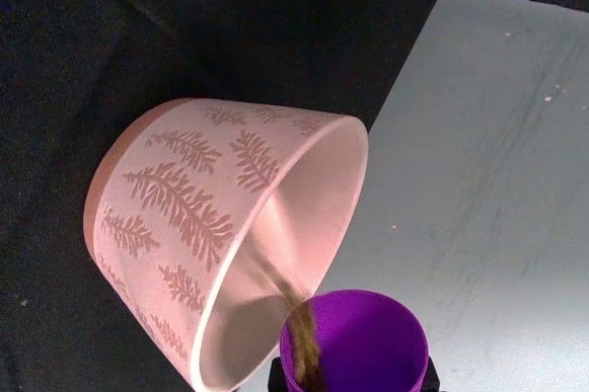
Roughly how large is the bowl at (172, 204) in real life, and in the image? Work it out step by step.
True size ≈ 10.0 cm
Opposite edges: (142, 325), (288, 107)
Size in the image = √((288 - 142)² + (325 - 107)²) = 262 px
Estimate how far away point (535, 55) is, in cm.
70.7
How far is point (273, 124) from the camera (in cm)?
14.2
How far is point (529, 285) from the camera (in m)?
0.675
